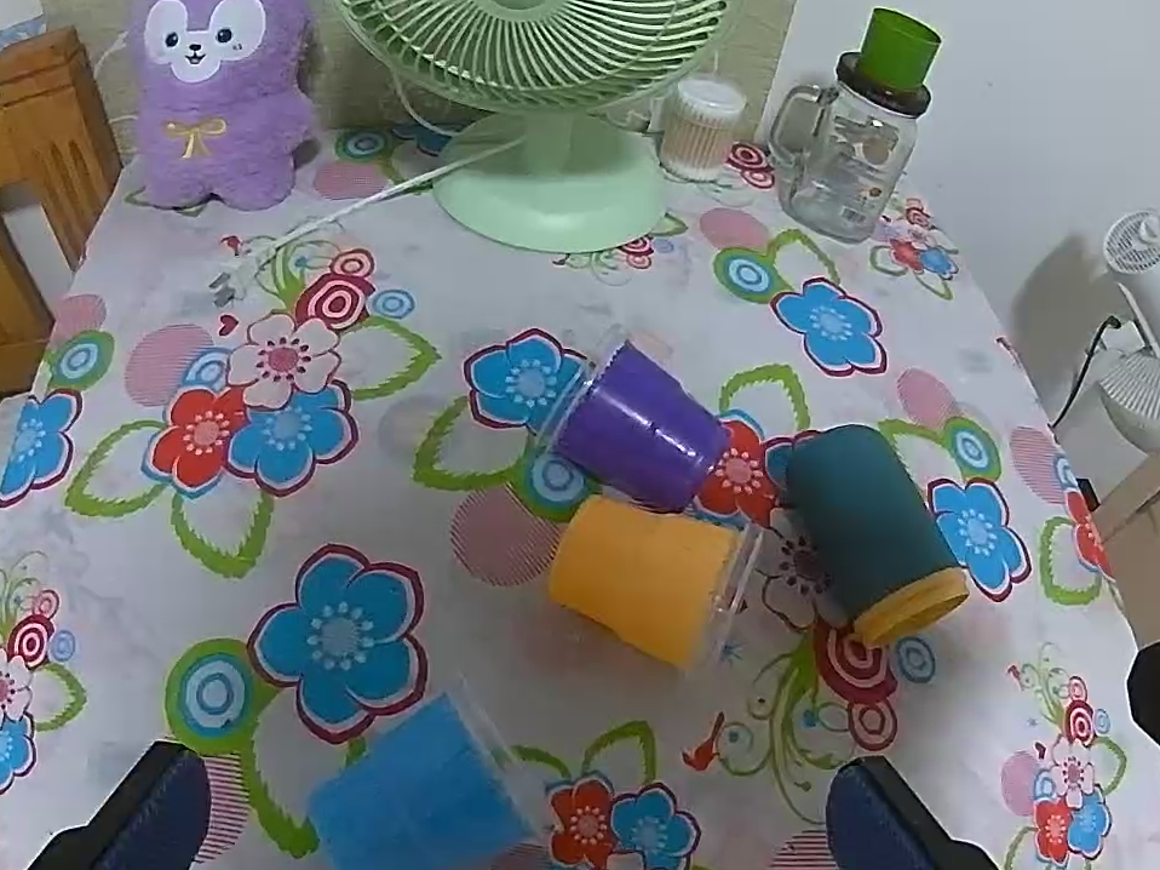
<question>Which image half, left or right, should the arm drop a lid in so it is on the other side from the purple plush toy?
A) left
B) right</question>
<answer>B)</answer>
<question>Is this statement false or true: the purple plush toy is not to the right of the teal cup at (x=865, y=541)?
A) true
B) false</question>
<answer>A)</answer>
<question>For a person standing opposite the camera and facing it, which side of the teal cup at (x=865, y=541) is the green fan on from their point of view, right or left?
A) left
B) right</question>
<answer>B)</answer>
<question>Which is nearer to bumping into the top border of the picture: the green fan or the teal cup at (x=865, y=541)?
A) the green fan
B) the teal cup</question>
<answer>A)</answer>
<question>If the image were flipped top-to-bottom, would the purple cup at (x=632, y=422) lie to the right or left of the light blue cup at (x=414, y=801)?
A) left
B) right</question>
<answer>B)</answer>
